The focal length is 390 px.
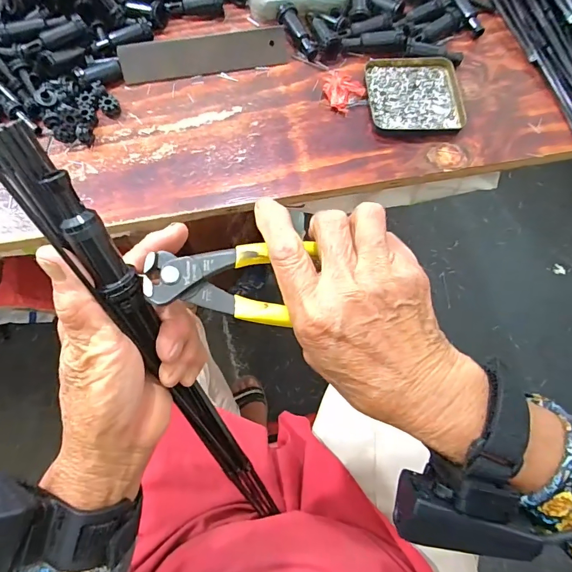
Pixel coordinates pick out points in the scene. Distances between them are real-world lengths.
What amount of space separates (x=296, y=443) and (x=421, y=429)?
32.2cm

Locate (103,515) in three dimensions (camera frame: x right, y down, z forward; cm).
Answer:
(-10.3, 13.0, 22.2)

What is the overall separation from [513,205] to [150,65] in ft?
3.66

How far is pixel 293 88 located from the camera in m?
0.42

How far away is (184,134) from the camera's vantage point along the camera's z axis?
1.315 ft

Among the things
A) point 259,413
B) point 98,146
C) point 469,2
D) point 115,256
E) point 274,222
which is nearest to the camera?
point 115,256

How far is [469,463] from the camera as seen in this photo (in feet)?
0.69

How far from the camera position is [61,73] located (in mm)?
399

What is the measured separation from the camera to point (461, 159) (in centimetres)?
39.5

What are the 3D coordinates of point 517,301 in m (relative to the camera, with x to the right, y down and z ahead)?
(0.707, 0.047, 1.202)

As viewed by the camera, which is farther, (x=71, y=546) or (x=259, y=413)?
(x=259, y=413)

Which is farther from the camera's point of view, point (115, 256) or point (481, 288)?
point (481, 288)

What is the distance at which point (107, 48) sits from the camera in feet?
1.39

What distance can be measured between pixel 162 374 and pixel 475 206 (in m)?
1.13

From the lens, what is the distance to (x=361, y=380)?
0.21m

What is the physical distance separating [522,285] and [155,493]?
1172 mm

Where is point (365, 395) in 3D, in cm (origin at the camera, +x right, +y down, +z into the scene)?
(4.4, 6.0, 21.5)

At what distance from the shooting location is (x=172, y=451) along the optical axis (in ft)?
1.40

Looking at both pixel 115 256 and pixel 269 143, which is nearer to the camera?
pixel 115 256

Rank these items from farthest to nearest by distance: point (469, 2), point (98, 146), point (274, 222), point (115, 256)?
1. point (469, 2)
2. point (98, 146)
3. point (274, 222)
4. point (115, 256)

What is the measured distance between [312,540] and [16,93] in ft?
1.71

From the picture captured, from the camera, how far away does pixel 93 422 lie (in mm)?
208

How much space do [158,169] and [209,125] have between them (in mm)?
71
